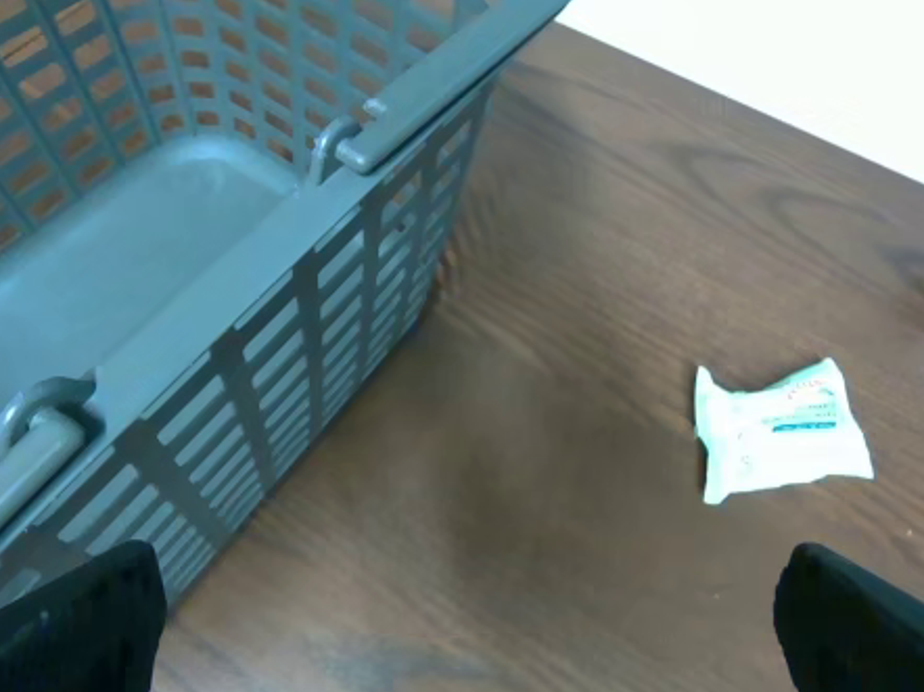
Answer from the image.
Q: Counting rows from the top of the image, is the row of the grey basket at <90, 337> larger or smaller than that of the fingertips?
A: smaller
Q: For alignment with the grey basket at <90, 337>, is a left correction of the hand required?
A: yes
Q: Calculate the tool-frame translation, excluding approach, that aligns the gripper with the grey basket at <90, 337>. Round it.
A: left by 9 in, then down by 4 in
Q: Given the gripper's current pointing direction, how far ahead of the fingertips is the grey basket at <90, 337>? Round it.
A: approx. 12 in
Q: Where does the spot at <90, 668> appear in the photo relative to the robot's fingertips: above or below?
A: below
